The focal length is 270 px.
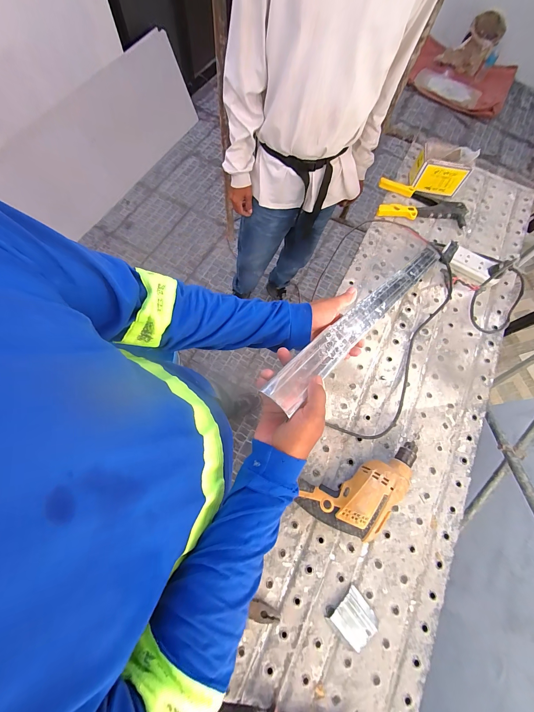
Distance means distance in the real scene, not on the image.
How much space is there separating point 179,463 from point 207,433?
5.7 centimetres

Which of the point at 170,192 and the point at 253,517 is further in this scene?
the point at 170,192

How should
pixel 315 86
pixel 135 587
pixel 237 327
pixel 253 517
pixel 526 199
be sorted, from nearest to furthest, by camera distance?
pixel 135 587
pixel 253 517
pixel 237 327
pixel 315 86
pixel 526 199

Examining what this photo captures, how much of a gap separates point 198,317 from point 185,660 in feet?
1.123

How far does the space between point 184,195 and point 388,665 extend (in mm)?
2393

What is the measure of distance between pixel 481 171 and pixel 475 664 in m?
1.355

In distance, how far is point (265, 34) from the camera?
57.5cm

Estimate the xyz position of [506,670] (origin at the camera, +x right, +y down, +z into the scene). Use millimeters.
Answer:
(502, 658, 557)

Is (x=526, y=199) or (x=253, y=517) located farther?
(x=526, y=199)

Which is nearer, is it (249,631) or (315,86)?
(249,631)

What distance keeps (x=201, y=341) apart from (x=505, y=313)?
76.7cm

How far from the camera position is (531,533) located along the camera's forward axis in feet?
2.032

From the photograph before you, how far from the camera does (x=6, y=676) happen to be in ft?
0.417

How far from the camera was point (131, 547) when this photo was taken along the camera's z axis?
0.201 m

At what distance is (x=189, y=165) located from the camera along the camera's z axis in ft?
6.697

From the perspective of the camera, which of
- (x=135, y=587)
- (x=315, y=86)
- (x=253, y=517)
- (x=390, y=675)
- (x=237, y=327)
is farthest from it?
(x=315, y=86)

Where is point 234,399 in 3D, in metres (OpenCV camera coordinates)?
(-0.168, 0.223, 1.359)

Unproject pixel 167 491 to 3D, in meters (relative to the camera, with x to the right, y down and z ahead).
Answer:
(-0.092, 0.126, 0.246)

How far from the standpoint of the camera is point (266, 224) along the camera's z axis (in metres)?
1.002

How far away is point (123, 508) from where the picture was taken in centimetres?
20.0

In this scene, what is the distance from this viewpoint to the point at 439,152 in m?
0.760

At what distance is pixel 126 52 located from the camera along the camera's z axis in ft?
5.009

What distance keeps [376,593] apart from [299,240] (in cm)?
110.4
